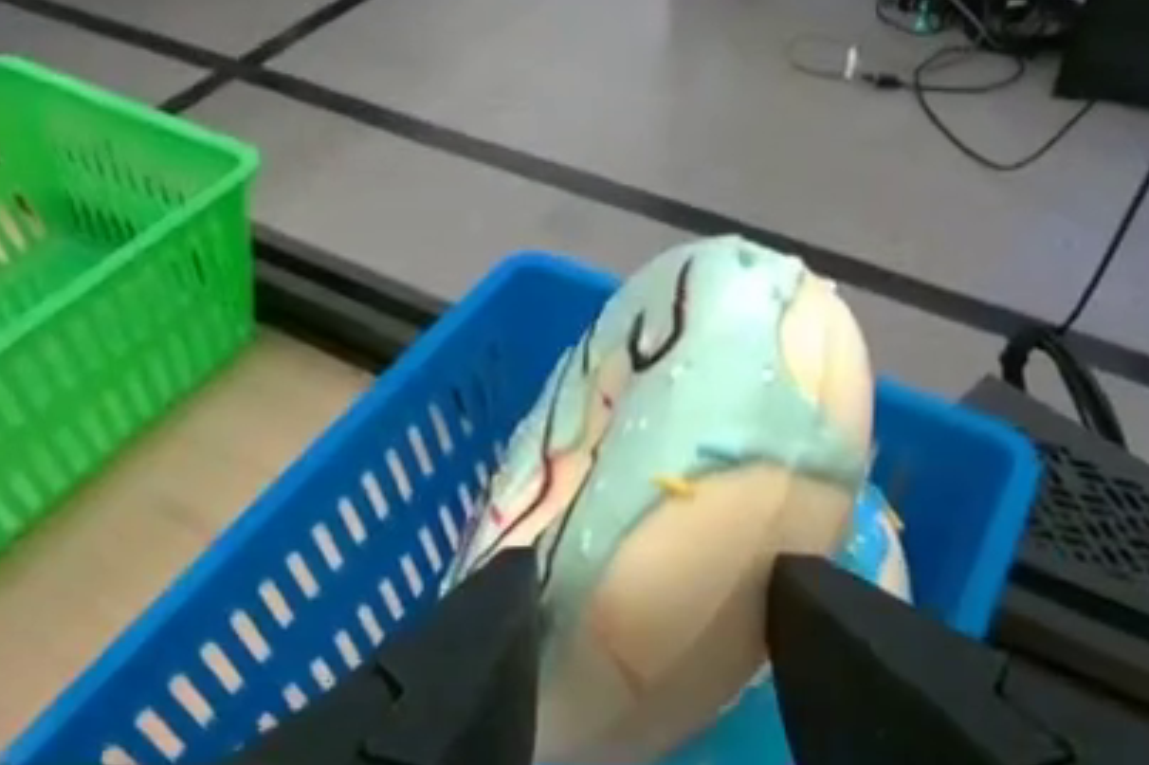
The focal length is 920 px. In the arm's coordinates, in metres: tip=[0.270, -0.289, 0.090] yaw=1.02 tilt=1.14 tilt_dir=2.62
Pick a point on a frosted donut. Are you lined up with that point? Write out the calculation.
Frosted donut: at (695, 493)
Where the gripper would land if lowered straight down: (650, 585)
Error right in the picture: about 0.004 m
Error up in the picture: about 0.000 m
Picture right, in the arm's axes = (cos(yaw), sin(yaw)) = (cos(1.02), sin(1.02)) = (0.523, 0.852)
Picture up, in the arm's axes = (-sin(yaw), cos(yaw)) = (-0.852, 0.523)
Move = error right * picture right + error up * picture up = 0.004 * (0.523, 0.852) + 0.000 * (-0.852, 0.523) = (0.002, 0.003) m
Target = tip + move = (0.270, -0.289) + (0.002, 0.003) = (0.272, -0.286) m
Length of the move = sqrt(0.002^2 + 0.003^2) = 0.004 m
Lined up (within 0.02 m)? 0.004 < 0.02, so yes
